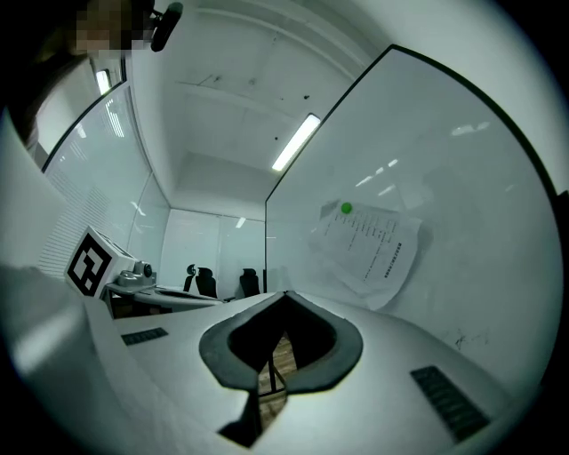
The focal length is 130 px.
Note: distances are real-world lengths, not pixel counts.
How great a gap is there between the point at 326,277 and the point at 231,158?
3414 mm

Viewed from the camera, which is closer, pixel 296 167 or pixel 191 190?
pixel 296 167

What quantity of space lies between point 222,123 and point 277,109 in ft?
3.547

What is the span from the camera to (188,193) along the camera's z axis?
8.371 feet

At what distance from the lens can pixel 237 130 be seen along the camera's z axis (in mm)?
2211

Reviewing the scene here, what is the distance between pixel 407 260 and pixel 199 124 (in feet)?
10.664

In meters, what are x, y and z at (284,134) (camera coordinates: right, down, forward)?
(-0.035, -1.843, 2.396)

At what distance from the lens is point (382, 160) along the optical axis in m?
0.261

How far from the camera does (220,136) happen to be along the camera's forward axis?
2289mm

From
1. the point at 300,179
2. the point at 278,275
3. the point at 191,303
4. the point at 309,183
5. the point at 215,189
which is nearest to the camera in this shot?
the point at 191,303

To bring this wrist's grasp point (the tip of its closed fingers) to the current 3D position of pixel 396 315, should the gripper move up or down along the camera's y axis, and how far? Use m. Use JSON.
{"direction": "down", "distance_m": 0.124}

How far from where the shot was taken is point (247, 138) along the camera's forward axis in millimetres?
2427

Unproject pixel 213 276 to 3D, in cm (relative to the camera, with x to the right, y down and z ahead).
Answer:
(-149.6, 105.6, 250.3)

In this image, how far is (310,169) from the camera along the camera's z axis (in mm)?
548

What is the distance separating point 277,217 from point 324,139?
508 mm

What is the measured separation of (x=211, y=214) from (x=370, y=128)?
10.125 ft

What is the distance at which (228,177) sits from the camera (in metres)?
3.025

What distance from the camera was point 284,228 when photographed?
2.386 ft

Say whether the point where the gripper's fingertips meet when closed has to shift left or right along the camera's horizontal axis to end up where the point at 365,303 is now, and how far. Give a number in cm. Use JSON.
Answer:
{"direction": "right", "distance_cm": 19.3}

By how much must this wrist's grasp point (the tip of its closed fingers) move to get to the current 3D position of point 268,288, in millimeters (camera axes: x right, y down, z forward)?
(-115, 377, 766)

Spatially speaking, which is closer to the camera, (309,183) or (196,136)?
(309,183)

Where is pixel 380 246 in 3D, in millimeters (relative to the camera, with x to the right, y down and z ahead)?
(207, 45, 258)

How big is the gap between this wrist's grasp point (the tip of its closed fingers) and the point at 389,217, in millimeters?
276

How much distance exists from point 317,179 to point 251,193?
301.1 centimetres

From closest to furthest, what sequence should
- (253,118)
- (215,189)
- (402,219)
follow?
1. (402,219)
2. (253,118)
3. (215,189)

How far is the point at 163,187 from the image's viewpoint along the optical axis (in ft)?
6.026
